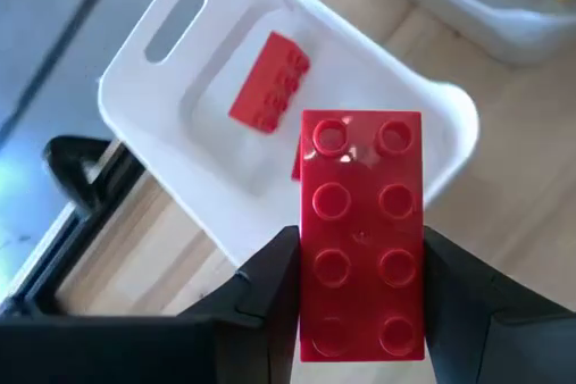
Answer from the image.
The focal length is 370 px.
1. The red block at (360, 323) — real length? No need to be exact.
0.06 meters
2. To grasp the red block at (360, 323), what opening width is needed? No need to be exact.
0.03 meters
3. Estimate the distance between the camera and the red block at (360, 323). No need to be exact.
0.09 meters
